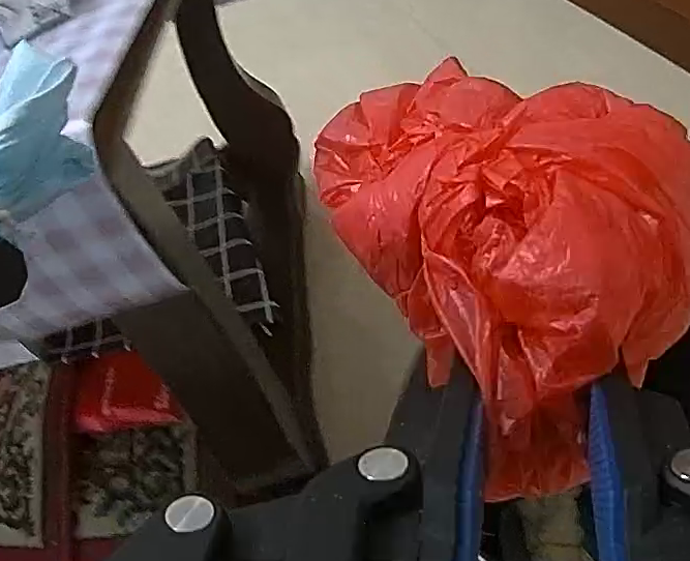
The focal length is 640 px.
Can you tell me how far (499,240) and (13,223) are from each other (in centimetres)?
14.6

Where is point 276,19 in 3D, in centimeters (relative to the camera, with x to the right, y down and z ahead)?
(-17.9, -57.9, 136.5)

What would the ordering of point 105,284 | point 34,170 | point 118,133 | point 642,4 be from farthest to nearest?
point 642,4 > point 105,284 > point 118,133 > point 34,170

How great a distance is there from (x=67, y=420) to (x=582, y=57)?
0.94 metres

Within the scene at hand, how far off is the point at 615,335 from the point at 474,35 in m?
1.13

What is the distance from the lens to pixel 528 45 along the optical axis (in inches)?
40.99

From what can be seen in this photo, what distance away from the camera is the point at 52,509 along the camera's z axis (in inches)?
21.68

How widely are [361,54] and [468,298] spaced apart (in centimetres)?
114.0

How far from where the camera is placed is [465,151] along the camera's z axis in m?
0.12

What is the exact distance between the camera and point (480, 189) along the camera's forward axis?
11.0cm

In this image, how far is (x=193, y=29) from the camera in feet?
2.27

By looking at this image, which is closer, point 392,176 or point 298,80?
point 392,176

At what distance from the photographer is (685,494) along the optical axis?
0.07m

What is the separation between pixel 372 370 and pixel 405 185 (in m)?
0.58

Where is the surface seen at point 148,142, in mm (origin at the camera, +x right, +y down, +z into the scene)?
(-370, -233, 1112)

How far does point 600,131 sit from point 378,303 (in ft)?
2.09

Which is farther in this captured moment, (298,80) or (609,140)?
(298,80)

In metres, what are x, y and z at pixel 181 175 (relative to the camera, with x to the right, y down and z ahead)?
(-0.214, -0.125, 0.793)

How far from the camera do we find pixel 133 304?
34.5 cm

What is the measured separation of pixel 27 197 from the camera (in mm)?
174

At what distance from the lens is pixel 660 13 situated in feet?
2.84

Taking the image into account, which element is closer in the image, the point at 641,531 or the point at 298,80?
the point at 641,531

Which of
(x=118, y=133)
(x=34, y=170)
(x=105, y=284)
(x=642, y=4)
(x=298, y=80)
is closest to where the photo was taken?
(x=34, y=170)
